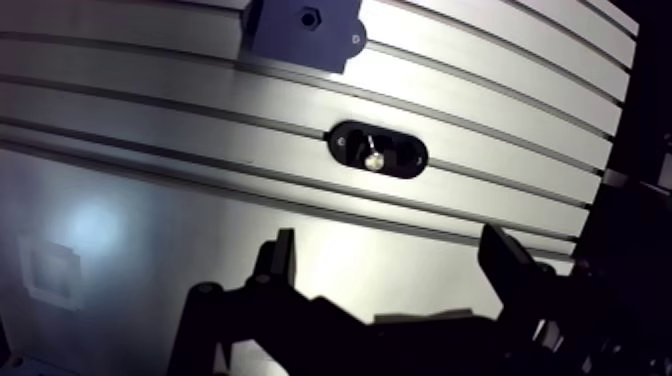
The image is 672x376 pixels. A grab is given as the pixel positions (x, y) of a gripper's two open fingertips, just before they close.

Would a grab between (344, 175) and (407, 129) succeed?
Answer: Yes

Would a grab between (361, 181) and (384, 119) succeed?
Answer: Yes

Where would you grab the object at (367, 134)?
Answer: [[379, 181], [393, 122]]

